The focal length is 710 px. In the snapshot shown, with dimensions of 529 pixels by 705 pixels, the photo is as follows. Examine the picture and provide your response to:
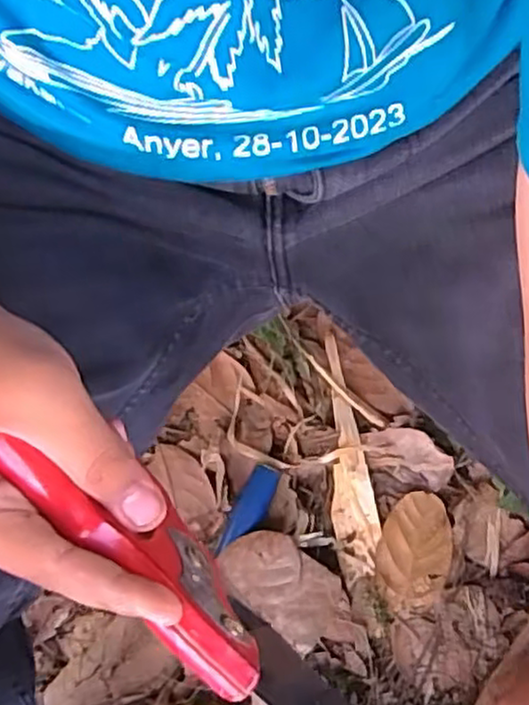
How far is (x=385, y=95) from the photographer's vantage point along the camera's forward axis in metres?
0.302

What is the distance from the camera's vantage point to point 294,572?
53.1 centimetres

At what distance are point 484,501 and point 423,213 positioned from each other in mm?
302

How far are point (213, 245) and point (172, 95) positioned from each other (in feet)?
0.333

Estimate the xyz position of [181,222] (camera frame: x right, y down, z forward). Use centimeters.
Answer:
(-3.9, -6.2, 37.3)

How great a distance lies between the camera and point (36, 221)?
14.52 inches

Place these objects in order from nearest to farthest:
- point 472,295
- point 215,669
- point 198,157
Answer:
point 215,669 → point 198,157 → point 472,295

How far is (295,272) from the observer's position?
1.308ft

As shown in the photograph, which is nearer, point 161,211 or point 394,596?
point 161,211

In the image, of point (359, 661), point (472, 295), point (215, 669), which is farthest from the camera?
point (359, 661)

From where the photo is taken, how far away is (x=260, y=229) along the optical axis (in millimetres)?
364

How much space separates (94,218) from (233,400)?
27.4 centimetres

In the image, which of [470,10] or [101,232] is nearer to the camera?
[470,10]

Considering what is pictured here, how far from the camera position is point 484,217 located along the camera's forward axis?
1.140 feet

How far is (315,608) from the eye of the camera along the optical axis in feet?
1.754

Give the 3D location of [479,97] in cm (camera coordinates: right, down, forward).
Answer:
(10.3, -11.9, 34.5)

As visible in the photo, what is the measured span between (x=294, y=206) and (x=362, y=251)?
1.69 inches

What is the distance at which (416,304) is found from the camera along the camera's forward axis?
0.390 m

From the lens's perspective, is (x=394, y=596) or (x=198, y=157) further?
(x=394, y=596)

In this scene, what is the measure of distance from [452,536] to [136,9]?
0.449 meters

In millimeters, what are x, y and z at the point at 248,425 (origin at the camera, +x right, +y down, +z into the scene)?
(-12, 64, 606)

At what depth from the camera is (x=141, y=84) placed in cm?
29.6

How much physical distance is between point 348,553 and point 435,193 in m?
0.315
